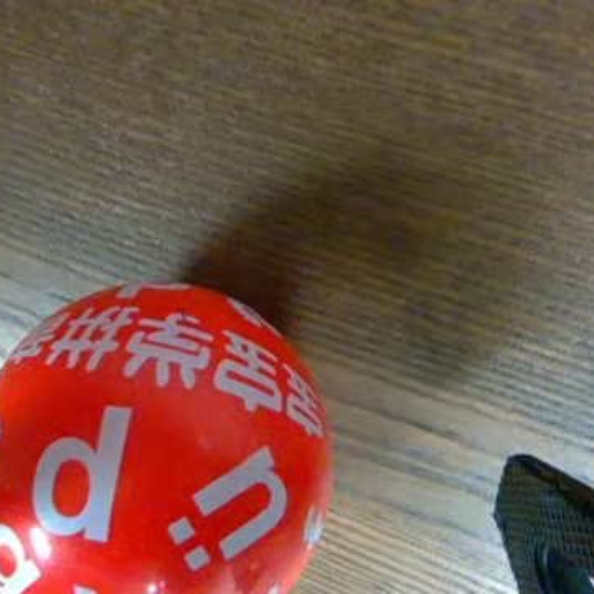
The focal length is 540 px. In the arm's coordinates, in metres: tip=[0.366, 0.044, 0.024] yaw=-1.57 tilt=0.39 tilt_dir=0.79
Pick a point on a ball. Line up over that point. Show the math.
Ball: at (150, 484)
Going straight down, the gripper lands at: (243, 487)
Offset right in the image: about -0.006 m
Offset up in the image: about 0.013 m
Image right, in the arm's axes = (cos(yaw), sin(yaw)) = (cos(-1.57), sin(-1.57)) = (0.001, -1.000)
Image up, in the arm's axes = (-sin(yaw), cos(yaw)) = (1.000, 0.001)
Move = offset right * image right + offset up * image up = -0.006 * (0.001, -1.000) + 0.013 * (1.000, 0.001) = (0.013, 0.006) m
Target = tip + move = (0.366, 0.044) + (0.013, 0.006) = (0.379, 0.050) m
Length of the move = sqrt(0.013^2 + 0.006^2) = 0.014 m
Lined up already (within 0.02 m)? 0.014 < 0.02, so yes
